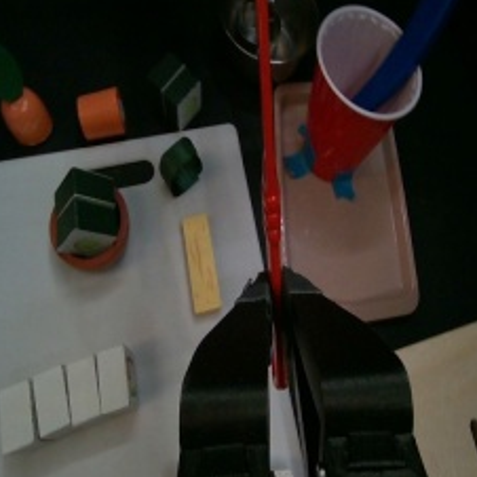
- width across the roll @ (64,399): 2.2 centimetres
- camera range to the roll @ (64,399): 25.0 centimetres
